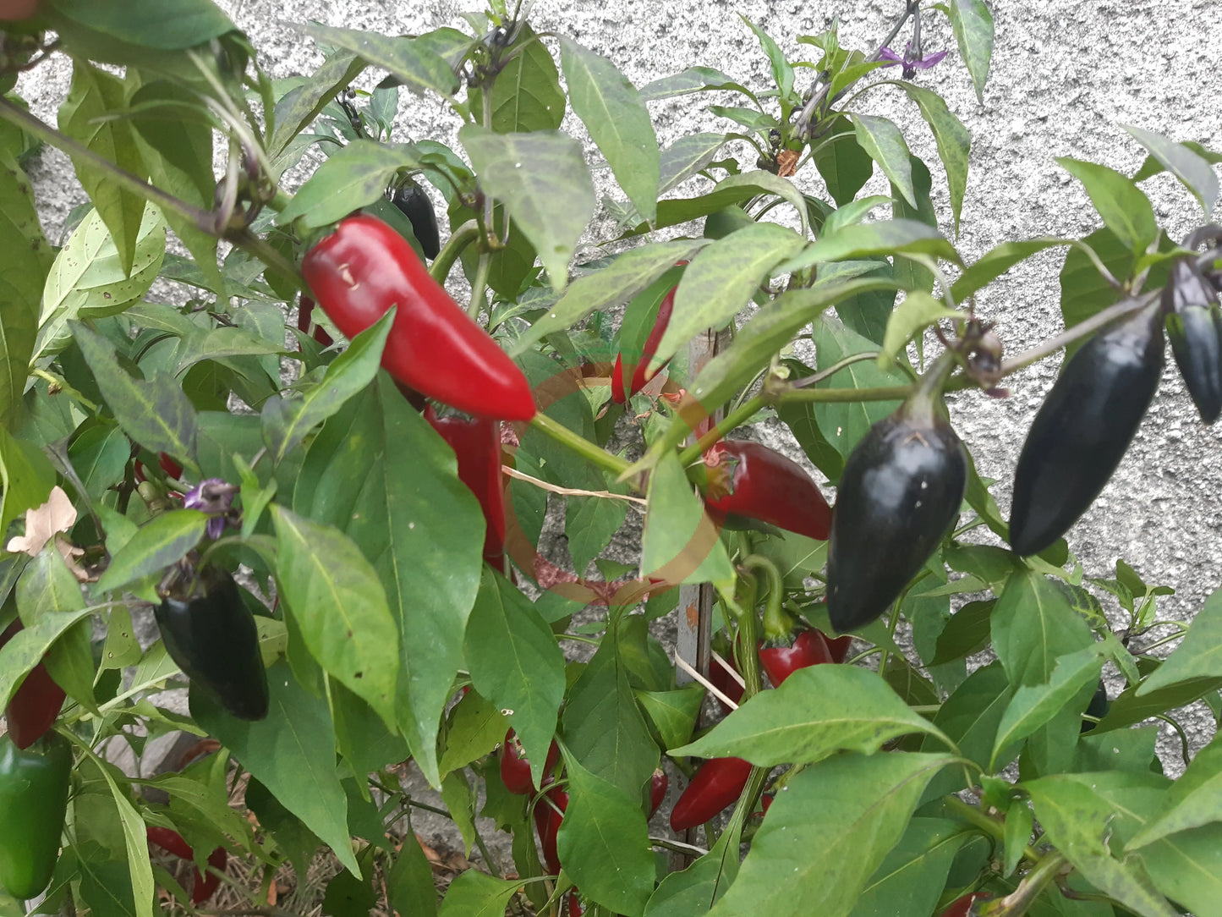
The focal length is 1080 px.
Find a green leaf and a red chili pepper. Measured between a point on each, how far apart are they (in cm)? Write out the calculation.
Green leaf: pixel (403, 542), depth: about 26.2 cm
Red chili pepper: pixel (419, 321), depth: about 27.1 cm
Difference in the image plane: about 5.5 cm
Depth difference = 27.1 - 26.2 = 0.9 cm
Straight-line distance = sqrt(difference in the image plane^2 + depth difference^2) = sqrt(5.5^2 + 0.9^2) = 5.6 cm
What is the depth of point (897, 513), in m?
0.231
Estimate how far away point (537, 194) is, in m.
0.231
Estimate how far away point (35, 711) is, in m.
0.328
